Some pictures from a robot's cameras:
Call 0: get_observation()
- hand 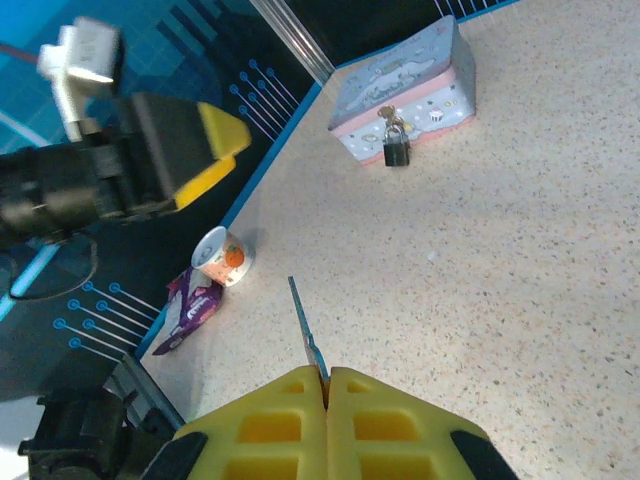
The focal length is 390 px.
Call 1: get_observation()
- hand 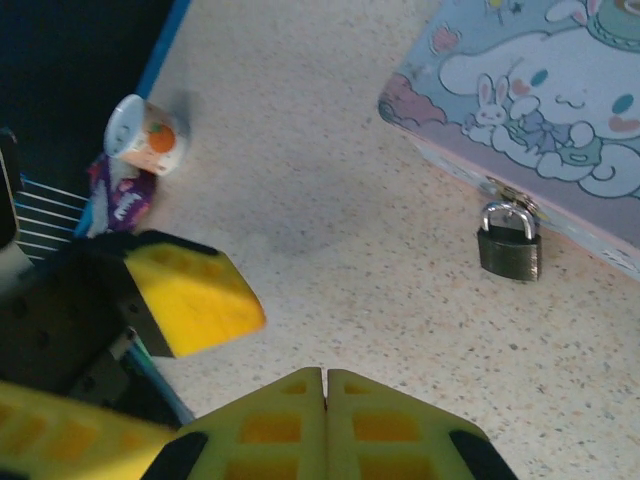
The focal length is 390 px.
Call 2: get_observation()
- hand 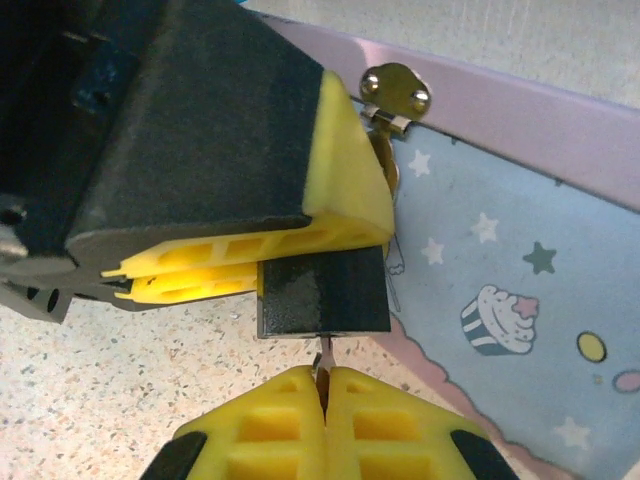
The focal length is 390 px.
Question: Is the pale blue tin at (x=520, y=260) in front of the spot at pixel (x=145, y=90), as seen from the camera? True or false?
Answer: False.

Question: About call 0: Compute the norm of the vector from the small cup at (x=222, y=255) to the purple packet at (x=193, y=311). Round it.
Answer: 10 cm.

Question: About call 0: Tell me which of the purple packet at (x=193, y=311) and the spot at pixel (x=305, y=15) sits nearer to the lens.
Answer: The purple packet at (x=193, y=311).

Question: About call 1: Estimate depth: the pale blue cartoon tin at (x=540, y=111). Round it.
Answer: 17 cm.

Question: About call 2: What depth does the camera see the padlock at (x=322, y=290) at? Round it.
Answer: 9 cm.

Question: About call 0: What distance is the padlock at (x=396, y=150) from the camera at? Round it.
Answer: 49 cm.

